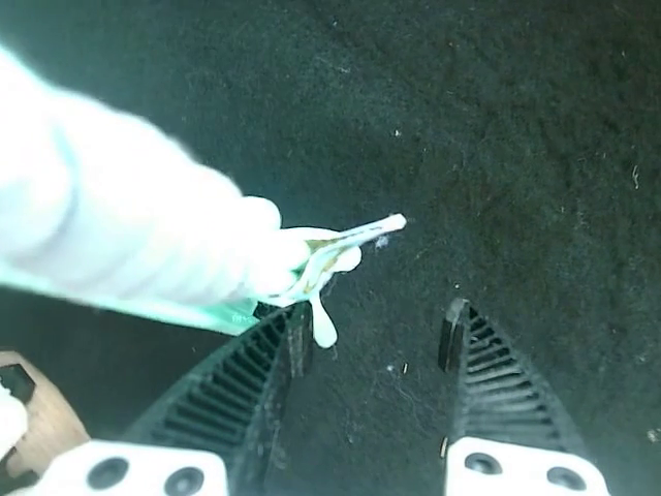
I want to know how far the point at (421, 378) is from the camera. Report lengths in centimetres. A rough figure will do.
I'd estimate 20 centimetres.
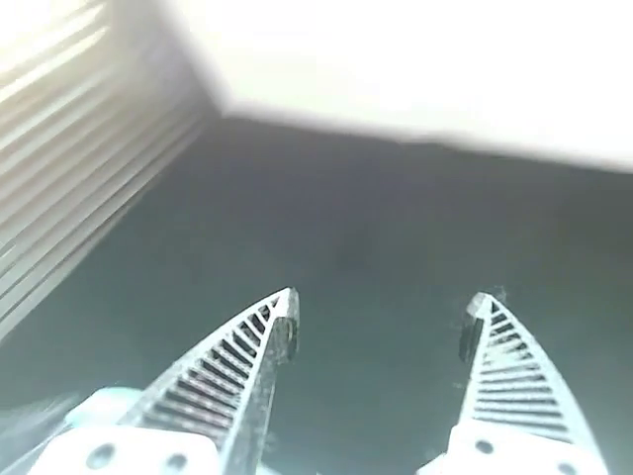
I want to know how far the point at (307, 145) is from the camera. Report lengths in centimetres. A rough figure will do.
I'd estimate 64 centimetres.
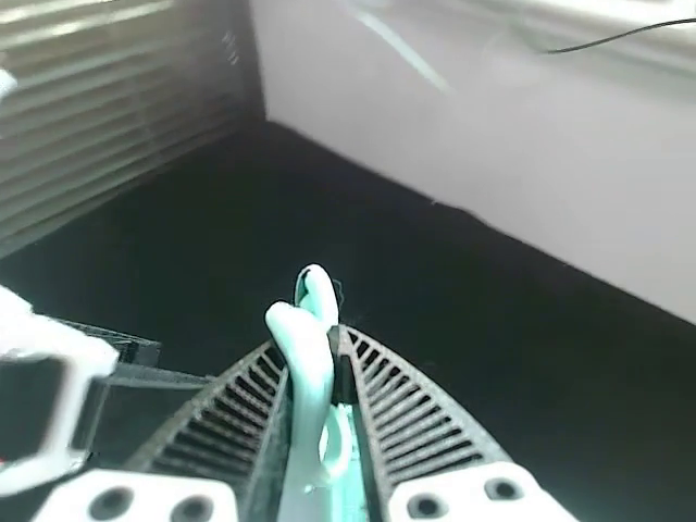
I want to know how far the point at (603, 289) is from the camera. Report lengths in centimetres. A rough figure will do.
I'd estimate 56 centimetres.
